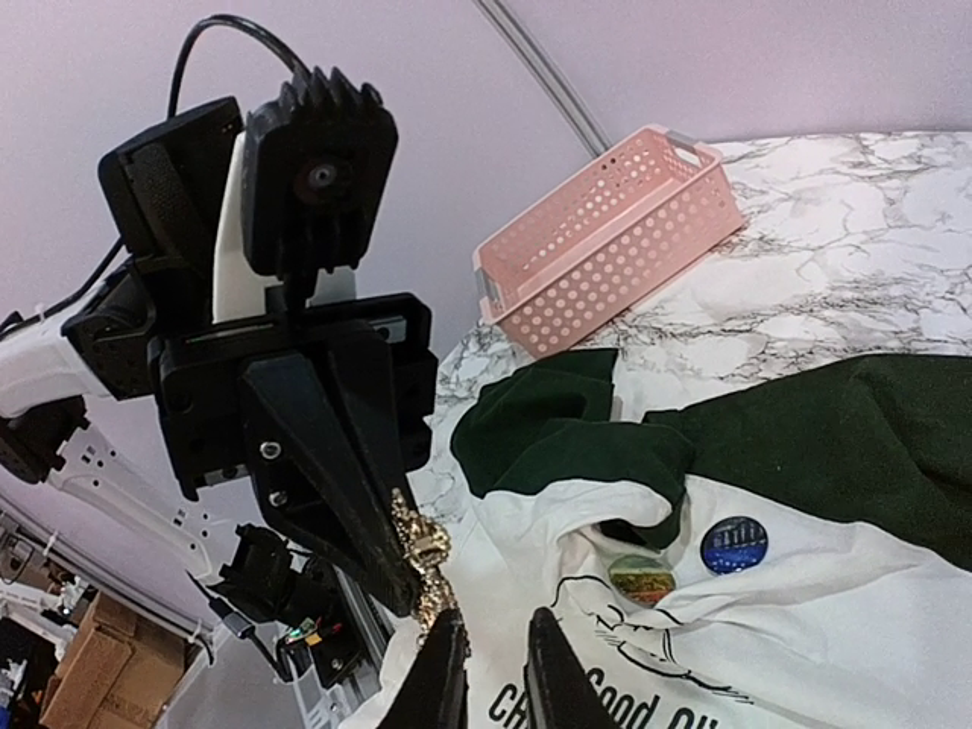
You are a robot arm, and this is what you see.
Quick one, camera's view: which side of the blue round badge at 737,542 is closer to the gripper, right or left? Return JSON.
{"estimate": "left"}
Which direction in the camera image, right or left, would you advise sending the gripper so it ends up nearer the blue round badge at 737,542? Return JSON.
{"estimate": "right"}
